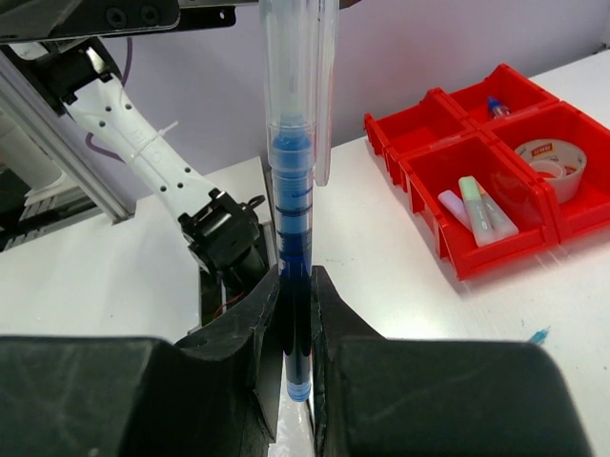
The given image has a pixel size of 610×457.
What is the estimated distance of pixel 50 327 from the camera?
0.594 m

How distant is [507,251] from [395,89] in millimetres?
409

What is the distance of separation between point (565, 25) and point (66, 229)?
1.067 m

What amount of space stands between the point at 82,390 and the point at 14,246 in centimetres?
97.9

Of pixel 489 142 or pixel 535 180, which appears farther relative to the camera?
pixel 489 142

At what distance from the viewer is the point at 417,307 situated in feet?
1.467

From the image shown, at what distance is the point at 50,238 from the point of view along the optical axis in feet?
2.519

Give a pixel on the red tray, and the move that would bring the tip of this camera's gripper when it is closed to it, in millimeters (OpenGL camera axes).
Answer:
(496, 259), offset (216, -20, -278)

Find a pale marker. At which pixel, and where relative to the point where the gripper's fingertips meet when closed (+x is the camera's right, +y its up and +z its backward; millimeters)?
[456, 208], offset (199, 43, -356)

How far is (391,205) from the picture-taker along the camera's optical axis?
571mm

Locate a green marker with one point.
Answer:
[480, 211]

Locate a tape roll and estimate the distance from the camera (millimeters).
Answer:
[556,165], 505 millimeters

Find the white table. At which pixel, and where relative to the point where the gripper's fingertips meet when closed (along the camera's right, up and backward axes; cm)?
(400,305), offset (11.2, -7.7, -30.5)

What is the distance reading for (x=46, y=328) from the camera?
594 millimetres

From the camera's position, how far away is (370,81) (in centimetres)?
68.6

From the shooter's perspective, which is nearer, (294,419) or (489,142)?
(294,419)

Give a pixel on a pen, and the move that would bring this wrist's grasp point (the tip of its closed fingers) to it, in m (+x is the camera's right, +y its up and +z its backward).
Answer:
(294, 181), offset (0.001, 0.030, 0.056)

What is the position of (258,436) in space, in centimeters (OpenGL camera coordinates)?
(-1.2, -4.6, -8.2)

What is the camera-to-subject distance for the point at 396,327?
0.436 metres

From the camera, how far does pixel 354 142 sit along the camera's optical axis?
0.706 meters

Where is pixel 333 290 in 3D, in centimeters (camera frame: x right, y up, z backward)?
(0.6, -2.0, -11.3)

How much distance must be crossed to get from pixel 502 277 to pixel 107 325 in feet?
1.835

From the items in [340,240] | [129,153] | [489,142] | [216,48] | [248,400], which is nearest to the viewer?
[248,400]
